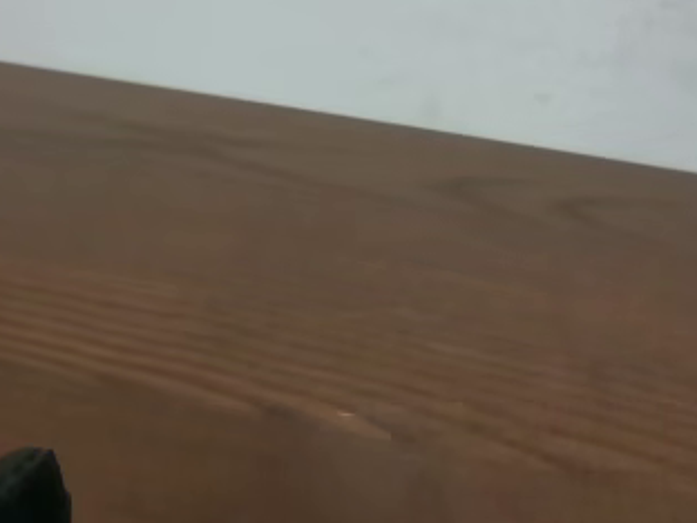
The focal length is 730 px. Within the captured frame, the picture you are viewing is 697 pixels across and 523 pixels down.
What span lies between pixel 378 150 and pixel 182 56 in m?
0.199

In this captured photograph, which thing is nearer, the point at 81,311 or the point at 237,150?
the point at 81,311

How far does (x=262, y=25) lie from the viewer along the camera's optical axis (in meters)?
0.605

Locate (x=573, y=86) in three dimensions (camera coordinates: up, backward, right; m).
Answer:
(0.143, -0.576, 0.183)

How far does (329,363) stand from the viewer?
1.214 ft

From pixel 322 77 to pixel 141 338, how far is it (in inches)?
12.72

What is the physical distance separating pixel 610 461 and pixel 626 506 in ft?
0.079

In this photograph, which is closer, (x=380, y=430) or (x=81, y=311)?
(x=380, y=430)

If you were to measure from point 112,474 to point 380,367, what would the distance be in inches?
5.29

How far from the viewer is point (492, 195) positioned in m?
0.537

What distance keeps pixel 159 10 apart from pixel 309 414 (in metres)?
0.421

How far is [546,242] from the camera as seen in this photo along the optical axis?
486 millimetres

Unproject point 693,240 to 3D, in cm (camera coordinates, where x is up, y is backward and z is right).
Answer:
(1.5, -50.6, 24.8)

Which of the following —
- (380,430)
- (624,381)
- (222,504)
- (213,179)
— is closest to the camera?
(222,504)

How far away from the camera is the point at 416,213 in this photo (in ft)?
1.657

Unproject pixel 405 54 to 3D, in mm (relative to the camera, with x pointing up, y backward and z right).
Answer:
(171, -592, 48)

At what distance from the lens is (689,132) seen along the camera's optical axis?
1.897 feet

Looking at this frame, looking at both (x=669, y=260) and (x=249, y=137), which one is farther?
(x=249, y=137)

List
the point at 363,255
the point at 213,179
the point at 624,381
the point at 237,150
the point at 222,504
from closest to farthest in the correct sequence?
the point at 222,504 → the point at 624,381 → the point at 363,255 → the point at 213,179 → the point at 237,150

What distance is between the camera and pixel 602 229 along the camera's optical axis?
1.666 feet

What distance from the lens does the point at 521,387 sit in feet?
1.198

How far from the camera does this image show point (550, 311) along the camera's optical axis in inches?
16.54
